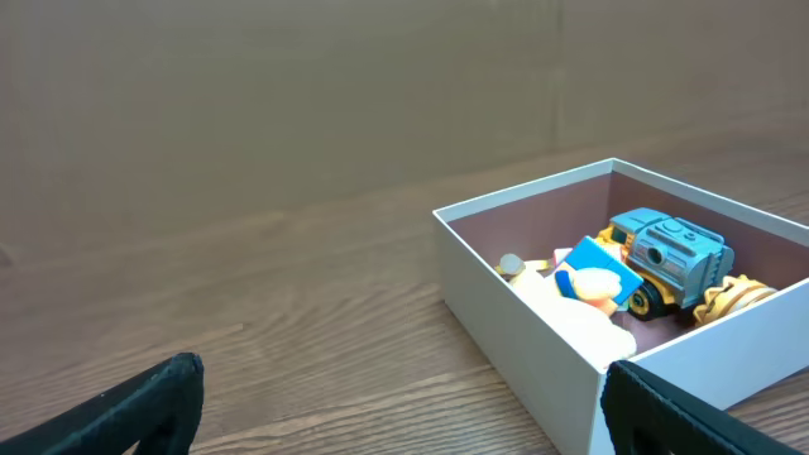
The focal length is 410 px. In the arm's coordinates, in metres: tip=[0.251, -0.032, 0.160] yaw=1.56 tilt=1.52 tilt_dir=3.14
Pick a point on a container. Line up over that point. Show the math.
Container: at (507, 315)
Where the gripper would land: below the picture
Offset right in the picture ≈ 0.050 m
Offset up in the picture ≈ 0.128 m
Picture right, in the arm's axes = (cos(yaw), sin(yaw)) = (cos(1.56), sin(1.56)) = (0.011, 1.000)
Picture up, in the arm's axes = (-sin(yaw), cos(yaw)) = (-1.000, 0.011)
Move = offset right × picture right + offset up × picture up = 0.050 × (0.011, 1.000) + 0.128 × (-1.000, 0.011) = (-0.127, 0.051) m
Target = tip + move = (0.251, -0.032) + (-0.127, 0.051) = (0.124, 0.019) m
Length of the move = √((-0.127)² + 0.051²) = 0.137 m
Lined up before moving (within 0.02 m)? 0.137 ≥ 0.02, so no
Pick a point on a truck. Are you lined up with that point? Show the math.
Truck: at (669, 257)
Where the gripper would land: below the picture
Offset right in the picture ≈ 0.174 m
Offset up in the picture ≈ 0.176 m
Picture right, in the arm's axes = (cos(yaw), sin(yaw)) = (cos(1.56), sin(1.56)) = (0.011, 1.000)
Picture up, in the arm's axes = (-sin(yaw), cos(yaw)) = (-1.000, 0.011)
Move = offset right × picture right + offset up × picture up = 0.174 × (0.011, 1.000) + 0.176 × (-1.000, 0.011) = (-0.174, 0.176) m
Target = tip + move = (0.251, -0.032) + (-0.174, 0.176) = (0.077, 0.144) m
Length of the move = √((-0.174)² + 0.176²) = 0.247 m
Lined up (within 0.02 m)? 0.247 ≥ 0.02, so no
